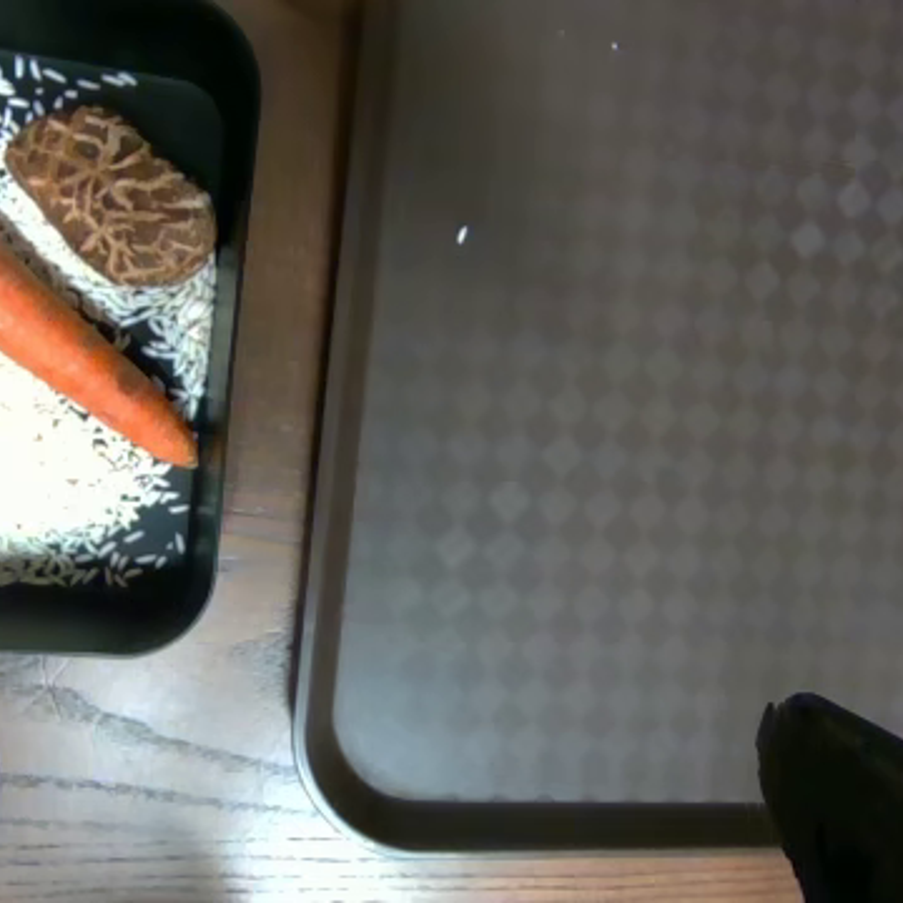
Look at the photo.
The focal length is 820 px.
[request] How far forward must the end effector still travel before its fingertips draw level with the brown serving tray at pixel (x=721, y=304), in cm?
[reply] 22.2cm forward.
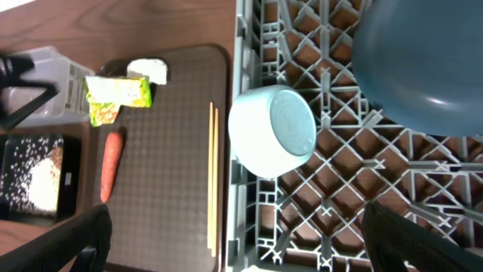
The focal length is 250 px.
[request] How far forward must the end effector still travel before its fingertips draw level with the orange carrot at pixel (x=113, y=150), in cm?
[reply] 32.8cm forward.
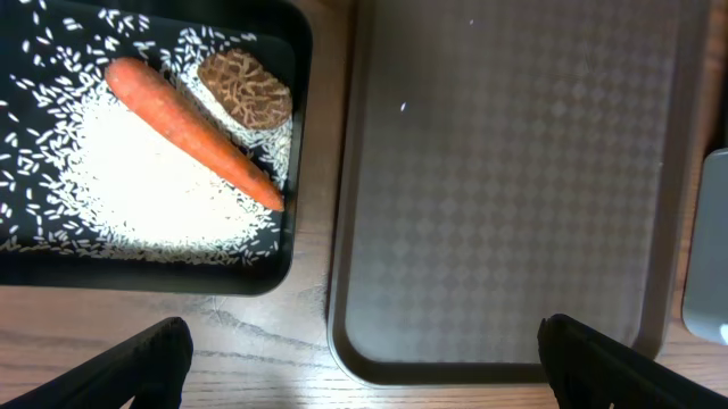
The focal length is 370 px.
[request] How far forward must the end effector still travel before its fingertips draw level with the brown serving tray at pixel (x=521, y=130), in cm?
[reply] 22.7cm forward.
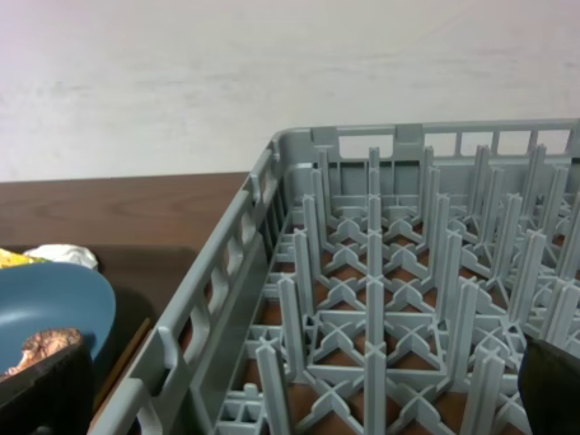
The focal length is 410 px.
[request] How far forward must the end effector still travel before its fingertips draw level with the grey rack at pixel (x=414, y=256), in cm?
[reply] 25.9cm forward.
